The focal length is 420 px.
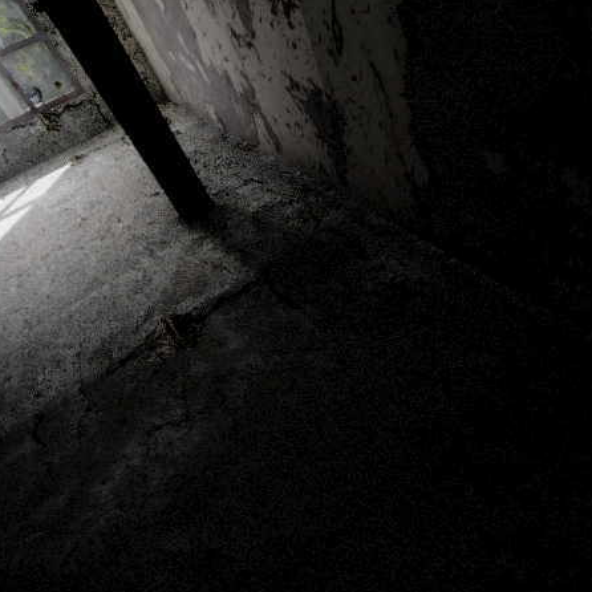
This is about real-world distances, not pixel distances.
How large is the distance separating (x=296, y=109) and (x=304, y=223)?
159 cm

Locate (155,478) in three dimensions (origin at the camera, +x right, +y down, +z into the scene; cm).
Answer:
(-128, 169, 420)

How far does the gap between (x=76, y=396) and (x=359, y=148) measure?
176 inches

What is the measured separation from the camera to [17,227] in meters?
9.40

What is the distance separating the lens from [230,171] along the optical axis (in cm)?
812

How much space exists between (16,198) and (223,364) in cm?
861

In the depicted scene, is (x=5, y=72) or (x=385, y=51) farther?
(x=5, y=72)

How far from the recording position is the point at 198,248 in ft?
21.8

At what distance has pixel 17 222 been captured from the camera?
9.60 meters

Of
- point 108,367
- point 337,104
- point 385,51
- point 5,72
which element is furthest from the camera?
point 5,72

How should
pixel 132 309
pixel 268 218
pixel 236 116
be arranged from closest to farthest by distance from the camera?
pixel 132 309, pixel 268 218, pixel 236 116

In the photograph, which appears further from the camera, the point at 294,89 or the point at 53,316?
the point at 53,316

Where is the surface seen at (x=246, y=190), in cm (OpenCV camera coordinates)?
(-83, -184, 743)

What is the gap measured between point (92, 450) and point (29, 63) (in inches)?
1801

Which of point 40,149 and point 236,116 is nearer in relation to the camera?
point 236,116

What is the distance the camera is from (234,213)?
7.04 m

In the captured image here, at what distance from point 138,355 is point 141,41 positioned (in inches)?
370

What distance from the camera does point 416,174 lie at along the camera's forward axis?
14.5 ft

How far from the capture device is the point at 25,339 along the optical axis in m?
6.51

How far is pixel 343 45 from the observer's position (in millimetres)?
4168

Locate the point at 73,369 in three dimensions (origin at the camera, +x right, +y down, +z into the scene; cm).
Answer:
(-273, 90, 569)

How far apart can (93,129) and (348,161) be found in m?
9.38

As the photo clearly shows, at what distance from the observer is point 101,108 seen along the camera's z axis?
11.9m
